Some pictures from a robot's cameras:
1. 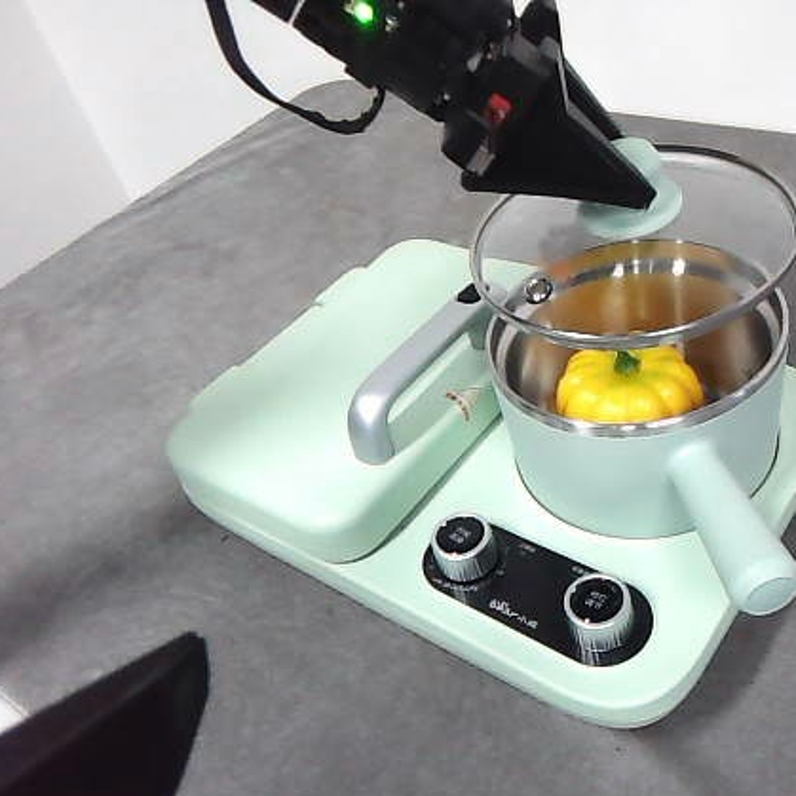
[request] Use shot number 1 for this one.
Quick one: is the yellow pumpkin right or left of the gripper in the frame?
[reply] right
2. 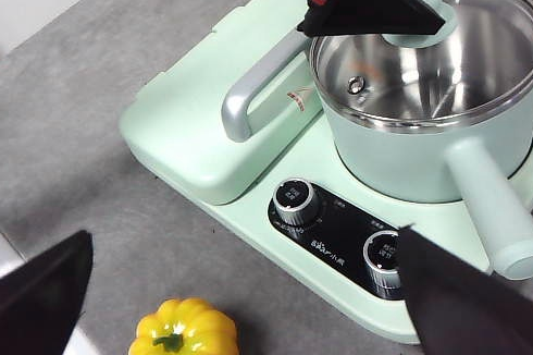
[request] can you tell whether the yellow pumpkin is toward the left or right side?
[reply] left
